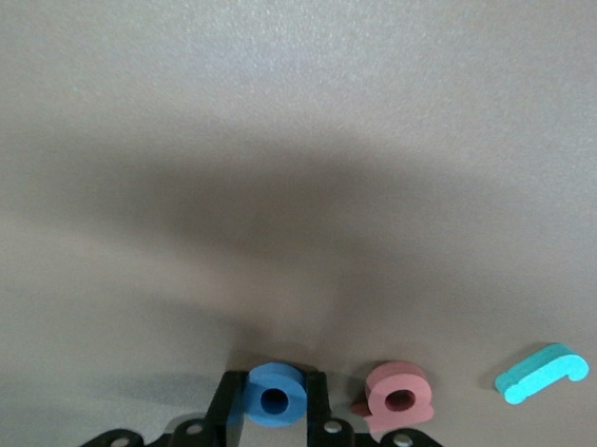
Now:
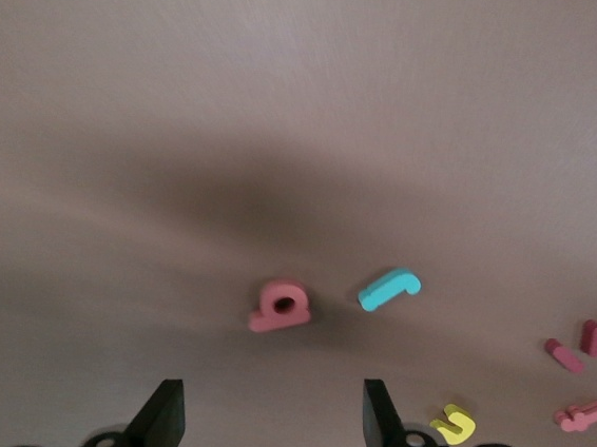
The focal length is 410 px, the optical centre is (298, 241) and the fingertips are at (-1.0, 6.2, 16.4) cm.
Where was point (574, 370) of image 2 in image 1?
out of view
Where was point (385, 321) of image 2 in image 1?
[537, 416]
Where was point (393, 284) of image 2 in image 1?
[551, 368]
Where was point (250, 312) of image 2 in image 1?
[351, 407]
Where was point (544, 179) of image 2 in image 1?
out of view
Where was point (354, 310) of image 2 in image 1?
[495, 403]
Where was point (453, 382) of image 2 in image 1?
out of view
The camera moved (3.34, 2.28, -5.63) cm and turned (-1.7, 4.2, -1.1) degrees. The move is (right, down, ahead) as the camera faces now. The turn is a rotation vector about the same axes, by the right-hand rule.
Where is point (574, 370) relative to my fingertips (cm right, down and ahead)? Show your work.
In image 1: out of view, so can't triangulate
Depth ~ 25.2 cm
Right of the camera ~ 17.2 cm
Down from the camera ~ 8.0 cm
From the fingertips = (right, down, depth) - fingertips = (17.2, 8.0, 25.2) - (-1.0, 6.2, 16.4) = (18.2, 1.8, 8.8) cm
Between the fingers? no
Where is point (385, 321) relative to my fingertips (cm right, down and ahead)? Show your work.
In image 1: (537, 416)
Lens distortion: small
Without the rotation = (537, 416) rotated by (1.7, -4.2, 1.1) degrees = (493, 400)
Disparity in x = 493 - 385 = 108 px
Pixels from centre = 493 - 298 = 195 px
Depth = (focal length * move right - pixels from centre * move ahead) / disparity = (410 * 3.34 - 195 * (-5.63)) / 108 = (1369.4 - (-1097.85)) / 108 = 2467.25 / 108 = 22.8 cm
Right of the camera = (x - centre x) * depth / focal length = (385 - 298) * 22.8 / 410 = 4.8 cm
Down from the camera = (y - centre y) * depth / focal length = (321 - 241) * 22.8 / 410 = 4.4 cm
From the fingertips = (right, down, depth) - fingertips = (4.8, 4.4, 22.8) - (-1.0, 6.2, 16.4) = (5.8, -1.8, 6.4) cm
Between the fingers? no
